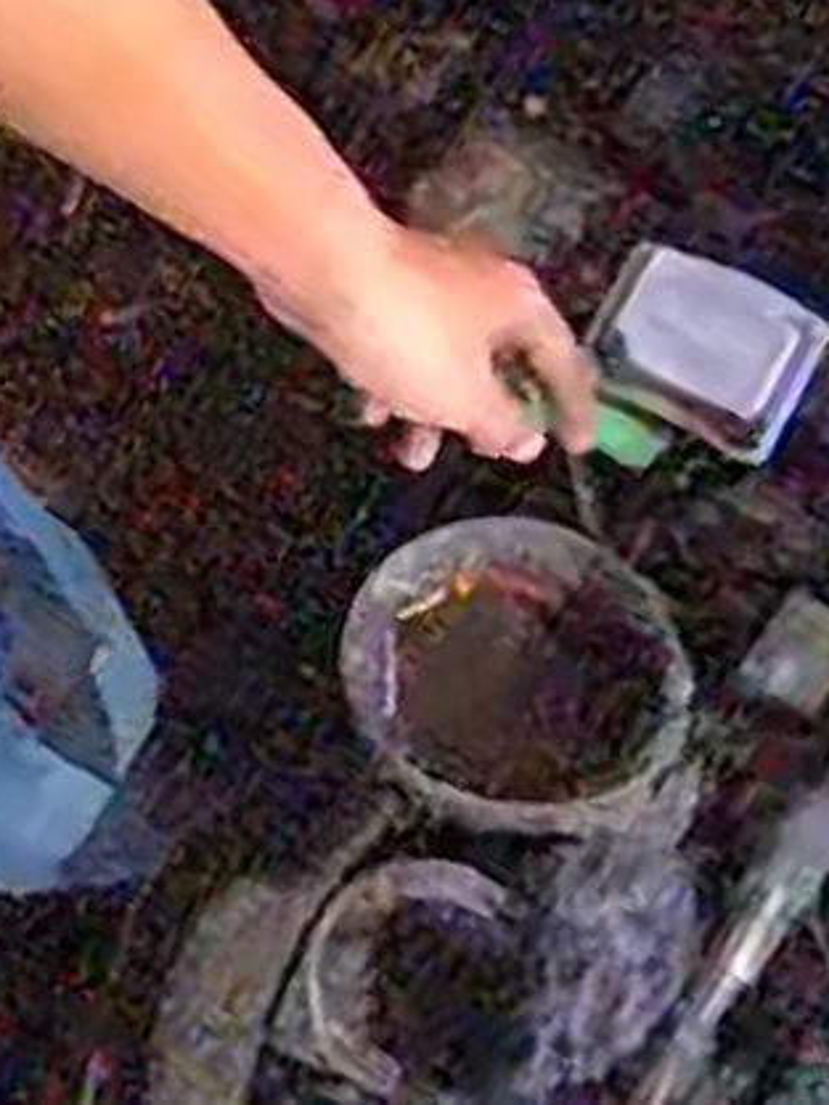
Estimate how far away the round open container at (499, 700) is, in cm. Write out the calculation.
Endpoints: (338, 670), (693, 670)
True span: about 13.5 cm
Span in pixels = 693 - 338 = 355 px
Focal length: about 1940 px
Depth = focal length * true span / span in pixels = 1940 * 13.5 / 355 = 73.8 cm
